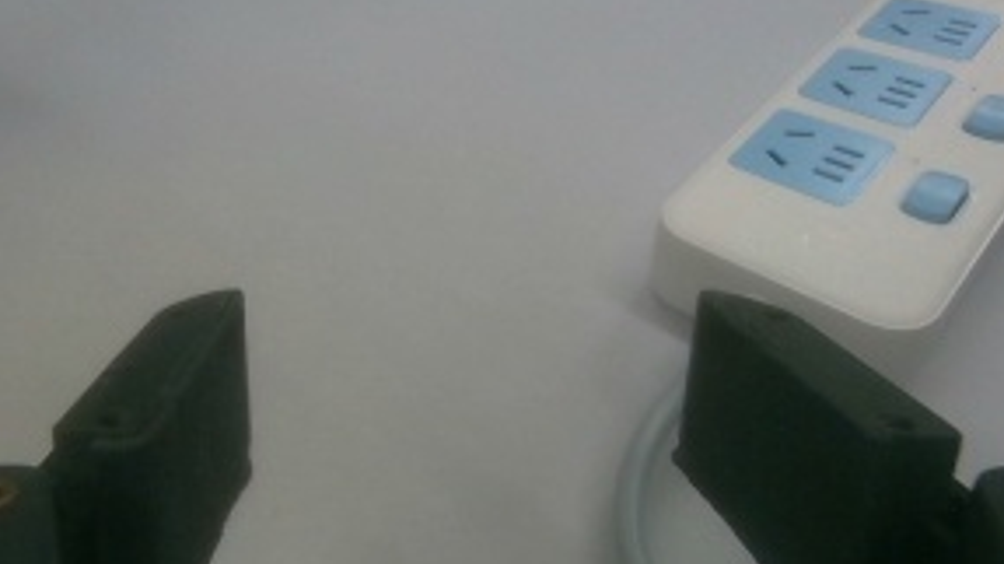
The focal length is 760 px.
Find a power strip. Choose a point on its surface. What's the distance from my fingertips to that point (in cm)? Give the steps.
Where the fingertips would meet: pixel (461, 334), depth: about 11.2 cm
Power strip: pixel (886, 169), depth: about 20.5 cm
Forward = object depth - fingertip depth = 20.5 - 11.2 = 9.3 cm
Right of the fingertips: about 12.3 cm
Down from the fingertips: about -3.9 cm
Distance = sqrt(forward^2 + right^2 + down^2) = sqrt(9.3^2 + 12.3^2 + (-3.9)^2) = 15.9 cm
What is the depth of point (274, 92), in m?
0.320
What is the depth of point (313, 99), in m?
0.313
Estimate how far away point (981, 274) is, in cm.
21.6
